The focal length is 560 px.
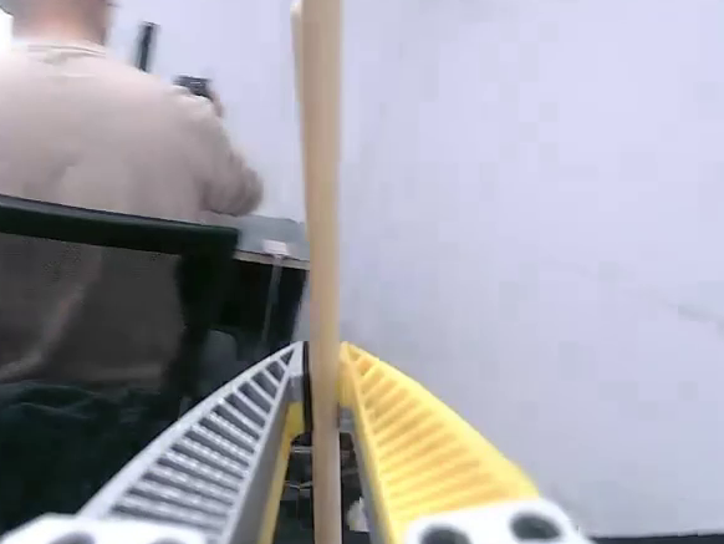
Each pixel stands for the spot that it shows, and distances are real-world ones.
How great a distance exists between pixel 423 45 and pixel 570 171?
708 millimetres

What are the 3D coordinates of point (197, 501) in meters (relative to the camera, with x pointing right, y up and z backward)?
(-0.024, -0.033, -0.082)

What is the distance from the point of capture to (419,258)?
146.9 cm

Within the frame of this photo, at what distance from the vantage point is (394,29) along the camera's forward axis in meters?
1.73

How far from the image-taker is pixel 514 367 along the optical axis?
3.734 ft

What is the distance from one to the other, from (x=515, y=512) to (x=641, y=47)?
1.07 meters

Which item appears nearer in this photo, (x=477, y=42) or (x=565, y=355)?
(x=565, y=355)

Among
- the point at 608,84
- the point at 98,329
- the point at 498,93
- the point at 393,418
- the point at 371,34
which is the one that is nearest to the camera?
the point at 393,418

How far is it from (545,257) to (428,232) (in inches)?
15.79

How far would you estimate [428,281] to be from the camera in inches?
56.11

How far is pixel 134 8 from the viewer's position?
181.0cm

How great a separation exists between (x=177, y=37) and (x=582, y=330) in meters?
1.60

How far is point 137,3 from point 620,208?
1636 mm

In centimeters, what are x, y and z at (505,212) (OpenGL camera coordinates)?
(30.4, 12.7, -120.6)

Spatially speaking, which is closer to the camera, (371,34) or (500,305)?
(500,305)

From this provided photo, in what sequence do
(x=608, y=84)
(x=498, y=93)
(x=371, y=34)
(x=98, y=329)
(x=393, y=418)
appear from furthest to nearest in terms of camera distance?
1. (x=371, y=34)
2. (x=498, y=93)
3. (x=608, y=84)
4. (x=98, y=329)
5. (x=393, y=418)

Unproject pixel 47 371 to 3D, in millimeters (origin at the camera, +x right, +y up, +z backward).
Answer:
(-374, -118, -670)

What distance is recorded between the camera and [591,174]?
102.0 cm

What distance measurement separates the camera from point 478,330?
1.25 meters

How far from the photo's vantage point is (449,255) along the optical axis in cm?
136.2

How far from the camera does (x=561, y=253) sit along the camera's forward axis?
1061 millimetres

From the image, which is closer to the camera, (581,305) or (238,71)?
(581,305)

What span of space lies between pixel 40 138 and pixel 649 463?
93.4cm
